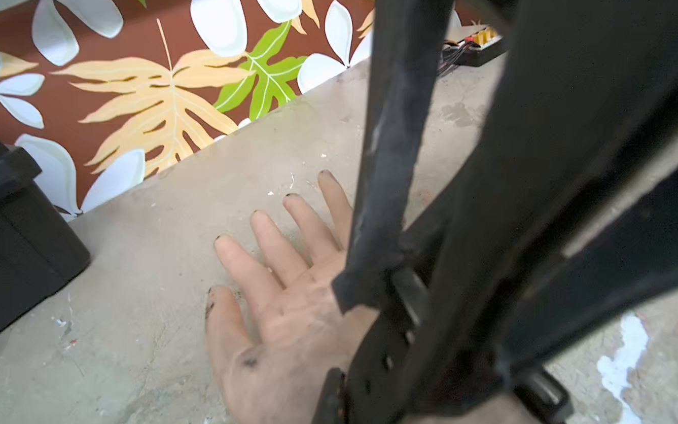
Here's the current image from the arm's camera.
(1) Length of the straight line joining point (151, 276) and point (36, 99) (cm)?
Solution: I get 31.5 centimeters.
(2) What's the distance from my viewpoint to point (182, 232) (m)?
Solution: It's roughly 0.343 meters from the lens.
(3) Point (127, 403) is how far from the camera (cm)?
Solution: Depth: 20.8 centimeters.
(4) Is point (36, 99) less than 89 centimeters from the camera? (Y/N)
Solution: Y.
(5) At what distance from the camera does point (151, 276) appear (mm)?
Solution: I'd say 299 millimeters.
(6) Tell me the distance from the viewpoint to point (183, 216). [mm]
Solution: That's 367 millimeters.
